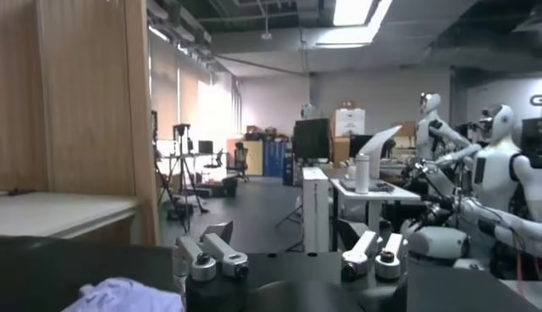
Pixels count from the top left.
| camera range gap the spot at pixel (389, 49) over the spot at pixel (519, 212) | 15.4 ft |
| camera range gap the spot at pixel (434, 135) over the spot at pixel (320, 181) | 3.9 ft |
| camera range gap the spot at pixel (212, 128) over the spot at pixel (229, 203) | 7.2 ft |
